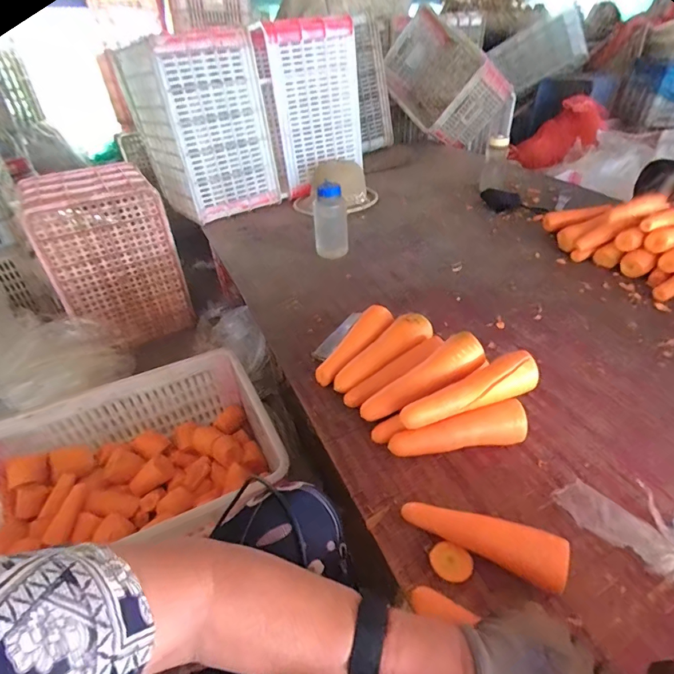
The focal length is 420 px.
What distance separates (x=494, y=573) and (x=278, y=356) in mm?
464

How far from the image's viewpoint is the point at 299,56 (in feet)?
3.826

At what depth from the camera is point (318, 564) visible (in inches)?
15.19

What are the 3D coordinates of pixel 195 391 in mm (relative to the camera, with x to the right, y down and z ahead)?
(-303, 117, 893)

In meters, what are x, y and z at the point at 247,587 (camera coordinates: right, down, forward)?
(-0.067, 0.186, 0.309)

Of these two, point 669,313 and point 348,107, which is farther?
point 348,107

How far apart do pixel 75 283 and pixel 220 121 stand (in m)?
0.610

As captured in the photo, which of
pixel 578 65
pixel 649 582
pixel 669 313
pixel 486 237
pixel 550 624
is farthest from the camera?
pixel 578 65

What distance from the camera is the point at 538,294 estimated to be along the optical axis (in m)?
0.851

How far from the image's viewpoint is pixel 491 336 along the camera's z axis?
0.756m

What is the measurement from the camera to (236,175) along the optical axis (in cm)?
126.2

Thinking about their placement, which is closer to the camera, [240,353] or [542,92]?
[240,353]

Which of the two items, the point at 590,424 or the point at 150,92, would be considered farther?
the point at 150,92

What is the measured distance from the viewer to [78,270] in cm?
114.3

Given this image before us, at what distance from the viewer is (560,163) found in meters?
2.031

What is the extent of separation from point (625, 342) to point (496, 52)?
2096 mm

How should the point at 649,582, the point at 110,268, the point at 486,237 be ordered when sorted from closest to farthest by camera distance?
the point at 649,582, the point at 486,237, the point at 110,268

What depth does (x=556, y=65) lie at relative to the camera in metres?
2.183

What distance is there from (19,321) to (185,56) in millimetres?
869

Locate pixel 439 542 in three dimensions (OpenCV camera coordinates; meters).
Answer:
(0.114, 0.227, 0.461)

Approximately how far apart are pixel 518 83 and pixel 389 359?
7.562ft

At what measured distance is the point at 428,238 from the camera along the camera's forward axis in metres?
1.051
